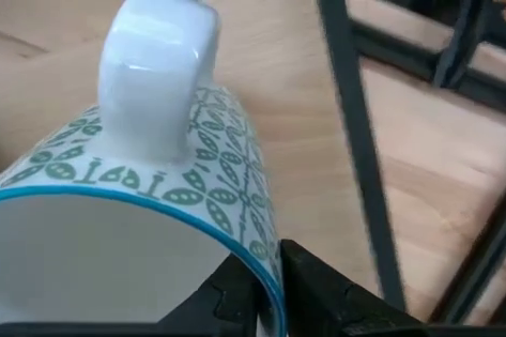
Operator: How much left-right adjustment before the fingers are lined up with the white mug at (x=93, y=235) (centimetres)? Count right as positive.
Robot: -6.1
Operator: How much left-right adjustment before the fingers are lined up with the handle at (x=162, y=39) (centimetres)? Positive means right.
Robot: -2.7
Operator: Along the approach direction, how far must the gripper still advance to reach the white mug at (x=93, y=235) (centimetres)?
Robot: 1.2
